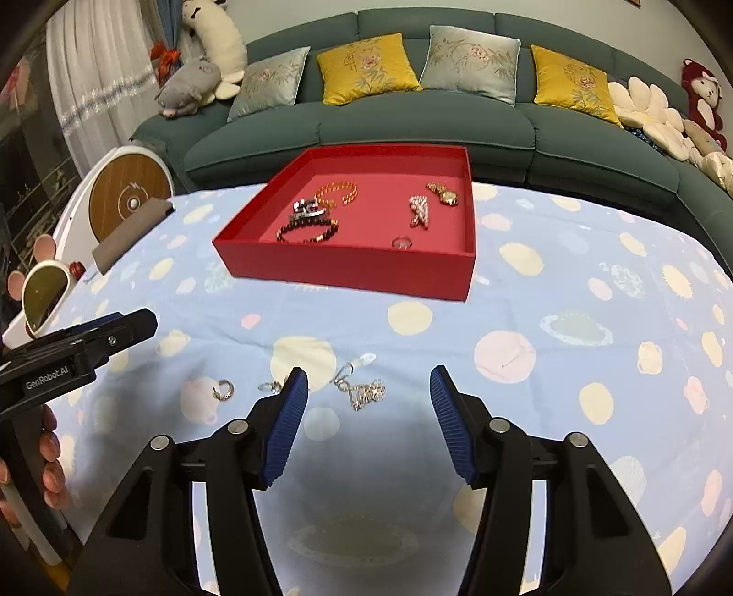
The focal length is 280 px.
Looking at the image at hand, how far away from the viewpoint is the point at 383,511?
0.416 feet

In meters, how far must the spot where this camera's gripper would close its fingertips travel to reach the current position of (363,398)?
0.057

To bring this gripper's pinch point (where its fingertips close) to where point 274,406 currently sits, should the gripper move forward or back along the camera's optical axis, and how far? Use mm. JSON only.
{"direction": "back", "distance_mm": 42}

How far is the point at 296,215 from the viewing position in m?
0.324

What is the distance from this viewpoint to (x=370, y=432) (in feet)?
0.531

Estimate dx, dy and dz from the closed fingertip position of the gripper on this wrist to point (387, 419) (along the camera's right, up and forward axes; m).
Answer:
(0.012, -0.040, 0.037)

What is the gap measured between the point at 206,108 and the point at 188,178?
0.405 metres

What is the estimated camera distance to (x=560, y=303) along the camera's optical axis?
0.666 feet

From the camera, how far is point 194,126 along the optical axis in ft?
3.227

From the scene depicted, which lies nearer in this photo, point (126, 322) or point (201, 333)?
point (126, 322)

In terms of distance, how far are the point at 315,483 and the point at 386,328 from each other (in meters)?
0.123

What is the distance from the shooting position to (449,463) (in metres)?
0.141

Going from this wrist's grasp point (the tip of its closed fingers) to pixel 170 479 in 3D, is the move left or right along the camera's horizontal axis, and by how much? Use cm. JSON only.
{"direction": "left", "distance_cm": 5.4}

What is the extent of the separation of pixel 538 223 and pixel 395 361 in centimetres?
24.0

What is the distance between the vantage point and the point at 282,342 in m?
0.216

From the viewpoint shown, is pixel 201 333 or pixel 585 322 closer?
pixel 585 322

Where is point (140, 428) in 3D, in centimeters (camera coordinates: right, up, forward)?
(-19.8, -11.5, 16.7)

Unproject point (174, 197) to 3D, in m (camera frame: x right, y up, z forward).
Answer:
(-0.445, 0.231, 0.514)

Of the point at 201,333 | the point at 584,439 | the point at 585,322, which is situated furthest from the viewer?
the point at 201,333

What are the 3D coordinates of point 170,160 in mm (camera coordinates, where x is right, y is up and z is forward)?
(-919, 639, 966)

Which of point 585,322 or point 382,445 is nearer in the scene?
point 382,445

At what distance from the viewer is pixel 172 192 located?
3.349 feet

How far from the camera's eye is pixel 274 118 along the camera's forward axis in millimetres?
914

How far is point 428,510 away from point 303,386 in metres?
0.104

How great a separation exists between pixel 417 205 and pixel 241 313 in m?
0.218

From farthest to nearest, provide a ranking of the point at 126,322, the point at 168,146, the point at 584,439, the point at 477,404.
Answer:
the point at 168,146 > the point at 126,322 > the point at 477,404 > the point at 584,439

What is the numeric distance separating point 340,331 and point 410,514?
0.141 m
